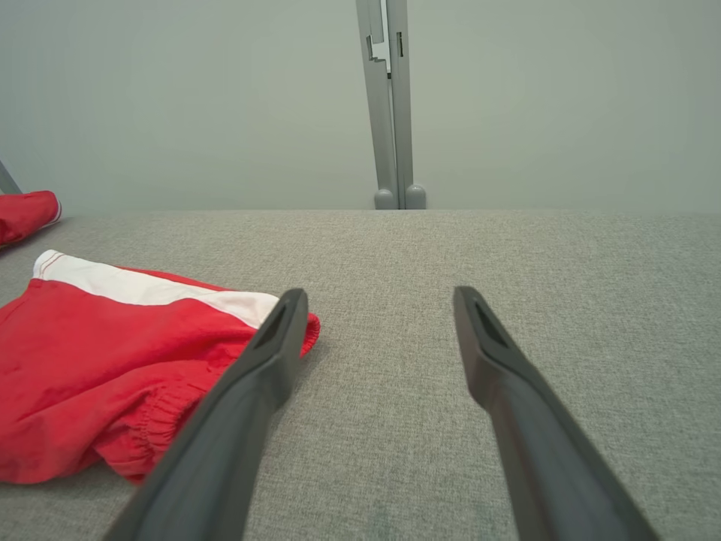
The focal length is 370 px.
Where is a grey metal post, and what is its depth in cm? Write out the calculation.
Location: (382, 112)
Endpoints: (368, 106), (410, 102)
Span in the image = √((410 - 368)² + (106 - 102)²) = 42 px
Real span ≈ 7.0 cm
Depth = focal length × real span / span in the image = 370 × 7.0 / 42 = 61.7 cm
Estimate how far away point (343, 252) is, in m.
0.329
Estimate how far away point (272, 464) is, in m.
0.185
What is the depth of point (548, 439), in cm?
6.5
